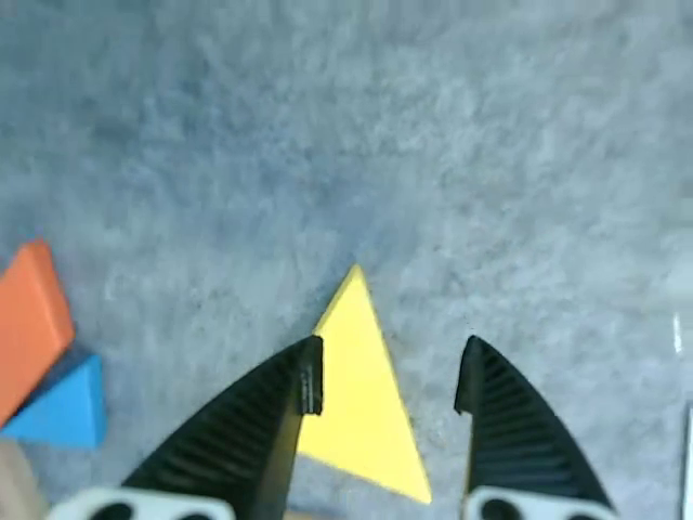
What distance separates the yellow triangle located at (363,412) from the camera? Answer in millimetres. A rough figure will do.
approx. 161 mm
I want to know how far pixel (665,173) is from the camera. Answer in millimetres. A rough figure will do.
approx. 132 mm
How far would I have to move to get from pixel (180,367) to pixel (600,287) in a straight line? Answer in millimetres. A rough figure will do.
approx. 135 mm
